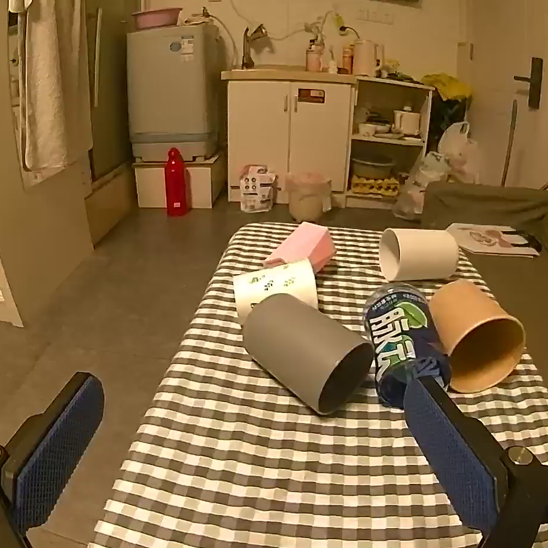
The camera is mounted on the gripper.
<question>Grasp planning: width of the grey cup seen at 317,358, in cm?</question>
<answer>6.7cm</answer>
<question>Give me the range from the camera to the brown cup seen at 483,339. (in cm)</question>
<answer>33.0cm</answer>
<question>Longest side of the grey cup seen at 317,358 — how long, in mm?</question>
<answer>112mm</answer>
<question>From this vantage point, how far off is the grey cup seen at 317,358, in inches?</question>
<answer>10.3in</answer>
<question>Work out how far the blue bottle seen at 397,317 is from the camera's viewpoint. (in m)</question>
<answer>0.303m</answer>
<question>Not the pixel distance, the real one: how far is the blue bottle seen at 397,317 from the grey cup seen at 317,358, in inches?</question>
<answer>3.6in</answer>
